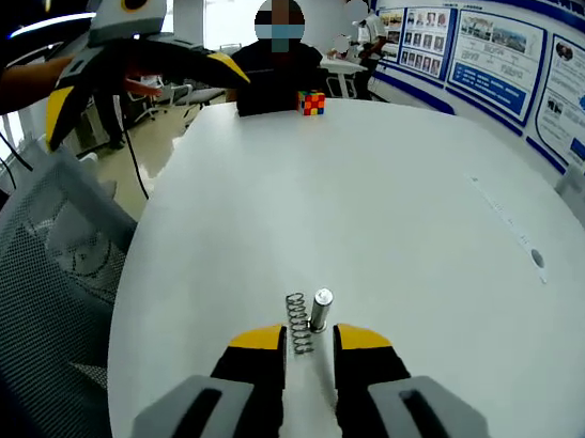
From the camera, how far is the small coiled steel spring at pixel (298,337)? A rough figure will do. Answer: 16 cm.
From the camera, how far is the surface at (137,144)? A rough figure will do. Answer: 221 cm.
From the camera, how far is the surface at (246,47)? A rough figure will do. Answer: 74 cm.
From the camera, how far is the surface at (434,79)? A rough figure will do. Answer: 202 cm.
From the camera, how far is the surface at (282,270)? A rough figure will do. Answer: 21 cm.
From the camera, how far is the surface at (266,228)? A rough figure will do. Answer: 25 cm.
